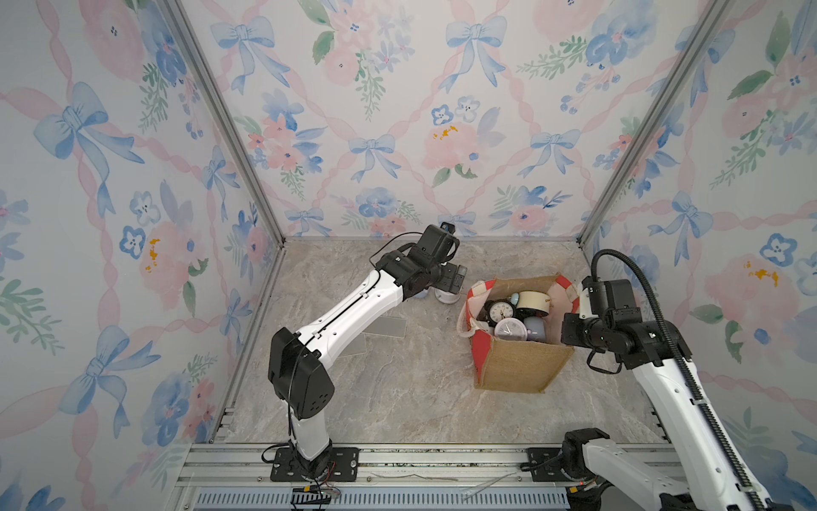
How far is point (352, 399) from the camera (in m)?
0.86
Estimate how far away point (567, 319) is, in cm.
65.5
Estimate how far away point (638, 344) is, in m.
0.47
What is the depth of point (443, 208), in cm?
116.8
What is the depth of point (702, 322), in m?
0.75
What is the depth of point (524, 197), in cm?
113.4
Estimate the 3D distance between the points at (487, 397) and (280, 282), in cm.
77.2
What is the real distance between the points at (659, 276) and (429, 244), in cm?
72.1
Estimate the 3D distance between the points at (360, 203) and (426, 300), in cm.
42.2
